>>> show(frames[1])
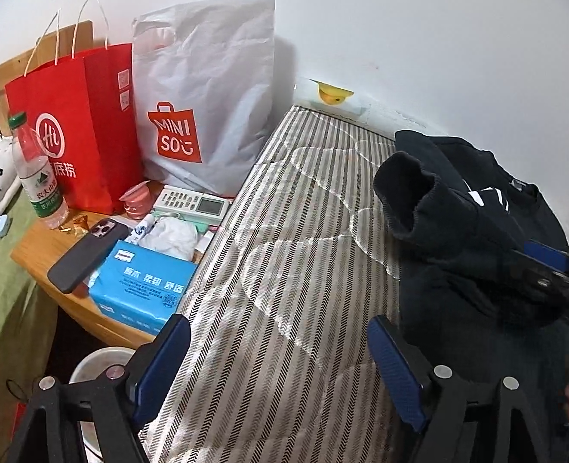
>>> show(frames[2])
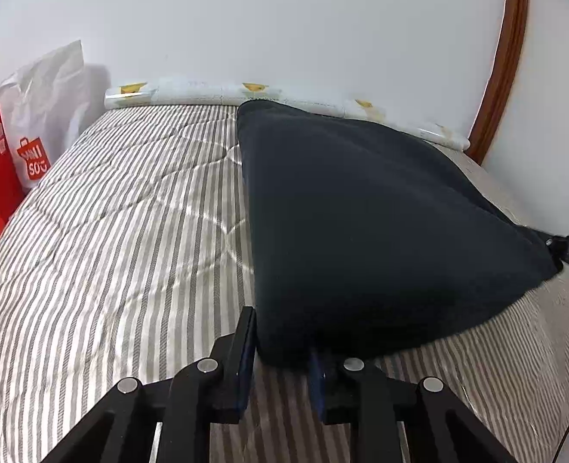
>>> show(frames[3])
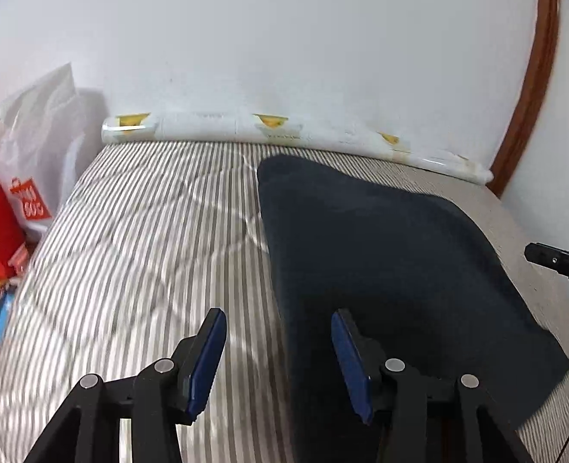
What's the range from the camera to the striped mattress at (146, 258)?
221 mm
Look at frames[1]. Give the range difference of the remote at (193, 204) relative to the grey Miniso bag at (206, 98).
88 mm
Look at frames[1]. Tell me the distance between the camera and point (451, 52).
286 mm
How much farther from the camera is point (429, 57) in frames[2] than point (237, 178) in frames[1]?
68 mm
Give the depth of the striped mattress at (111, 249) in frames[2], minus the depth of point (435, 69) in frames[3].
-246 mm
